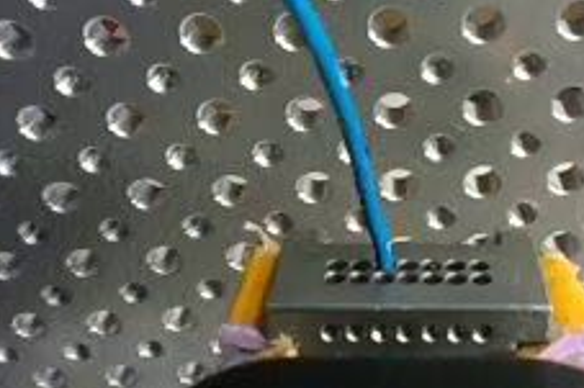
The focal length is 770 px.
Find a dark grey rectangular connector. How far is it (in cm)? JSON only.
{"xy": [459, 304], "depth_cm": 10.9}
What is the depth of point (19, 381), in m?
0.218
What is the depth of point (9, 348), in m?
0.212
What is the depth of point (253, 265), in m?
0.126
